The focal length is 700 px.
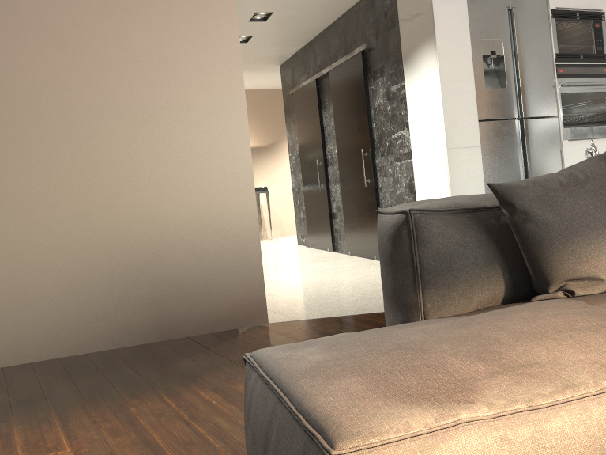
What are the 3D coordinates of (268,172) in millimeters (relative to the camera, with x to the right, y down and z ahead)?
(-574, -920, 11755)

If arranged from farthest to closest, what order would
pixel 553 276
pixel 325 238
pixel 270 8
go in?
pixel 325 238 → pixel 270 8 → pixel 553 276

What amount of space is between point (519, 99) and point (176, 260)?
3.16 metres

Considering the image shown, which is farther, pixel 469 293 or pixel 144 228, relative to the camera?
pixel 144 228

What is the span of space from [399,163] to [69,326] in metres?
3.22

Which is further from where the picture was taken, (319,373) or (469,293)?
(469,293)

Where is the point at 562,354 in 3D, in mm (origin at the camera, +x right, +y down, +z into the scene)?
(478, 235, 1254)

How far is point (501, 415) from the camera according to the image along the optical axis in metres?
1.08

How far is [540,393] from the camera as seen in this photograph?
1.12m

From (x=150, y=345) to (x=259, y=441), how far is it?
102 inches

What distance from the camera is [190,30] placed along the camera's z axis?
3.97 metres

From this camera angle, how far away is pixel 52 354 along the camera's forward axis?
3.84 m

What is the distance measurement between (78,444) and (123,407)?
363 mm

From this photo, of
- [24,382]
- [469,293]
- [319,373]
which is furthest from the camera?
[24,382]

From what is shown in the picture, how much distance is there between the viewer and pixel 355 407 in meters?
1.15

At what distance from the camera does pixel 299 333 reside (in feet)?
12.3

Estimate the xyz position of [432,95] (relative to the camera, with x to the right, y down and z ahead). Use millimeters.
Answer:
(1007, -1026, 5300)

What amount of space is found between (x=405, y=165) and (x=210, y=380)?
134 inches

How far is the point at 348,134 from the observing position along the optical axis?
7144mm

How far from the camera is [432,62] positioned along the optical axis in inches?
206

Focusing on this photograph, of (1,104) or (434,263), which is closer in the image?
(434,263)

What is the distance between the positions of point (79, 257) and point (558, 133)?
3.93 metres

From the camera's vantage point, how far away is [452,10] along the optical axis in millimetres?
5202
